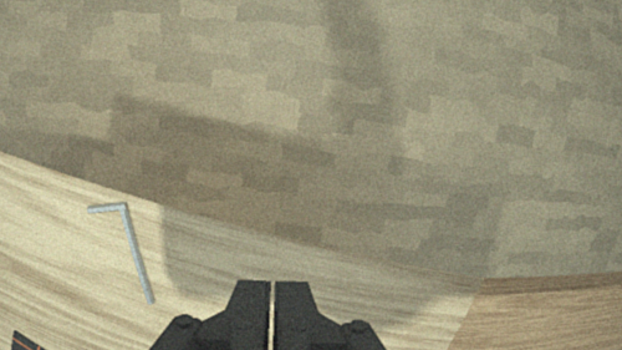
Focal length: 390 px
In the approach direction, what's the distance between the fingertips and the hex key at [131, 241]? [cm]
8.7 centimetres
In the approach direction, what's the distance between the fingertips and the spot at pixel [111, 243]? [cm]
9.1 centimetres
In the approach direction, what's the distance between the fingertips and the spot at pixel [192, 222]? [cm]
9.1 centimetres
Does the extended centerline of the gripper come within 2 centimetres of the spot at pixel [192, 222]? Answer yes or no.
no
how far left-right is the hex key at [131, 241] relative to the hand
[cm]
8.2 centimetres to the left
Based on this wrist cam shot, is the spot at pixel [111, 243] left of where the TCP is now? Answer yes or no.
yes
